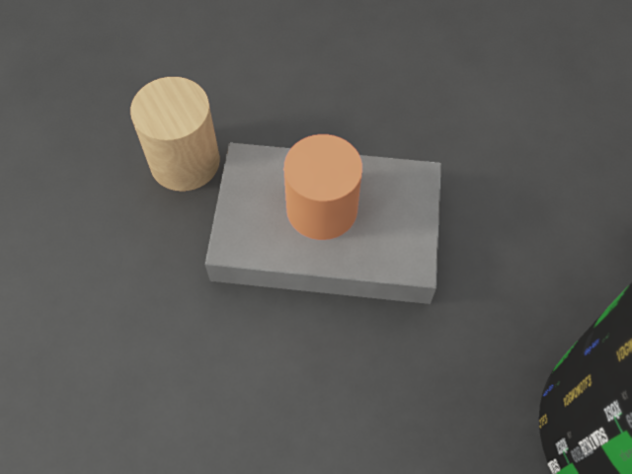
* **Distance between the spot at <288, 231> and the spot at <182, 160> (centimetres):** 5
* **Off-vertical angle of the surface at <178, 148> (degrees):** 0
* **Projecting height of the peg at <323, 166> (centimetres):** 3
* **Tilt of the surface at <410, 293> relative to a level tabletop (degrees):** 90
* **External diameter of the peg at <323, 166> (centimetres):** 3
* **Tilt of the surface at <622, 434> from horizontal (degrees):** 90
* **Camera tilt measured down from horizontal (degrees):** 63
